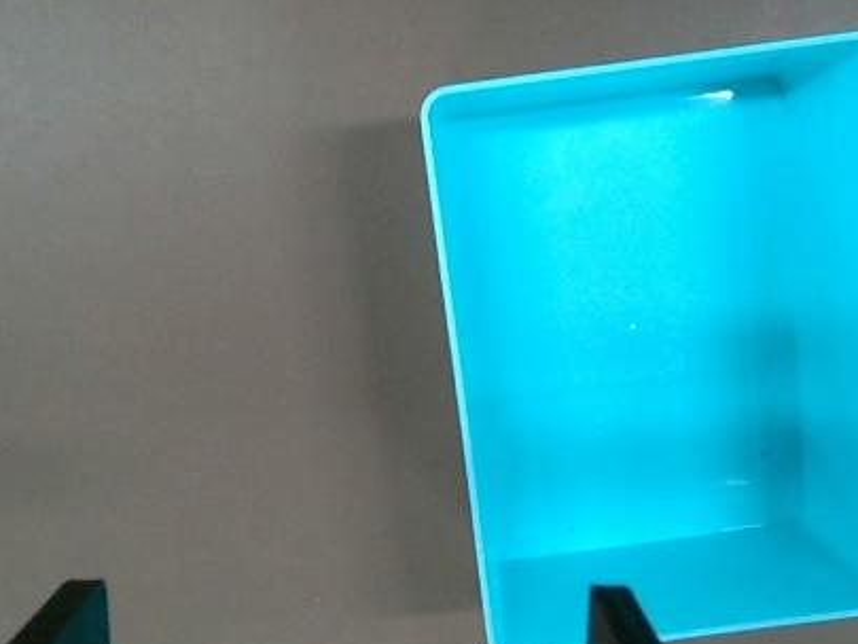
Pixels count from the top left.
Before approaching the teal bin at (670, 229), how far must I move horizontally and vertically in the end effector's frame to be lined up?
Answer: It's 0.178 m right and 0.067 m up in the gripper's frame.
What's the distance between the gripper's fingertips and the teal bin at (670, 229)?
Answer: 0.406 m from the fingertips.
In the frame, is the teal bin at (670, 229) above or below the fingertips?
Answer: In the frame, the teal bin at (670, 229) is above the fingertips.
